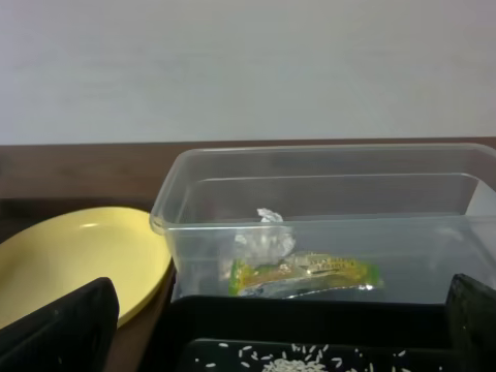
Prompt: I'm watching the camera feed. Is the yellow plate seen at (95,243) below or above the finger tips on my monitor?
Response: Above.

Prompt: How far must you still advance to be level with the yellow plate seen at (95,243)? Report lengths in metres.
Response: 0.234m.

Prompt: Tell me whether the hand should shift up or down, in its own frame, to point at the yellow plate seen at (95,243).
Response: Down.

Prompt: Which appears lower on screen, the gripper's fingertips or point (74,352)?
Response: Point (74,352).

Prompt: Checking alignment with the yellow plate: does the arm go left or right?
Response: Left.

